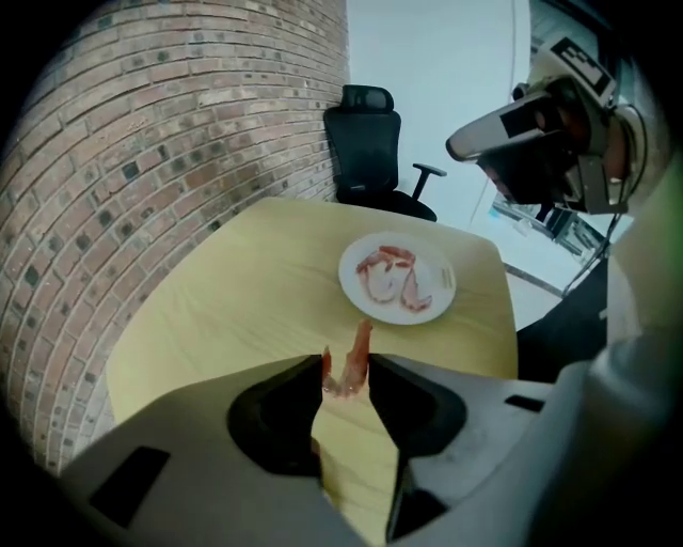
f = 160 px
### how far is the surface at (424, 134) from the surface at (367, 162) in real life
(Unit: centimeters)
I get 47.8cm.

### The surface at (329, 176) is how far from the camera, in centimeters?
I'd estimate 99.0cm.

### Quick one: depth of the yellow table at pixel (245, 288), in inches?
8.3in from the camera.

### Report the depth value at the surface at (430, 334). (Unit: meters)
0.155m, roughly.

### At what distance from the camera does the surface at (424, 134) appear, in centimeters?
Depth: 82.7cm.

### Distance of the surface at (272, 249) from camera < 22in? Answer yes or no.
yes

